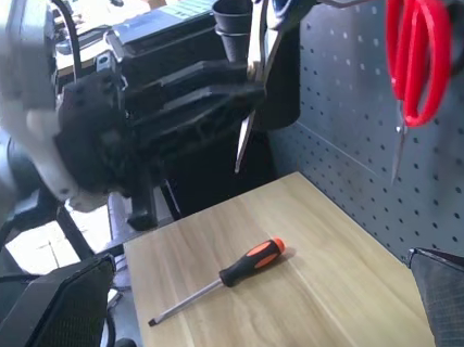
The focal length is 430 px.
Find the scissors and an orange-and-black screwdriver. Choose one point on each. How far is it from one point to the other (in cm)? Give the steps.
Scissors: at (274, 2), depth ≈ 19.9 cm
Orange-and-black screwdriver: at (268, 252), depth ≈ 49.7 cm
Gap in the image plane ≈ 13.5 cm
Depth gap = 49.7 - 19.9 = 29.8 cm
Straight-line distance = √(gap in the image plane² + depth gap²) = √(13.5² + 29.8²) = 32.7 cm
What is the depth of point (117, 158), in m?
0.22
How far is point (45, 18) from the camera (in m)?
0.17
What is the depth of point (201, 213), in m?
0.65
